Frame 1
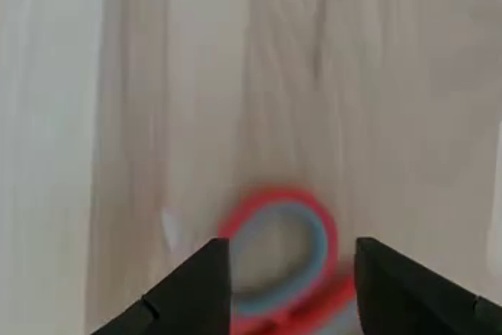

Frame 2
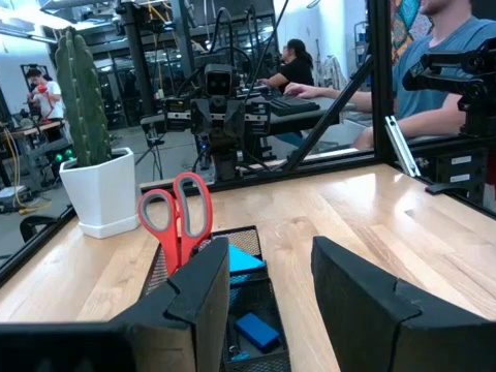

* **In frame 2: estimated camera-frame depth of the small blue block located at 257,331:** 32.4 cm.
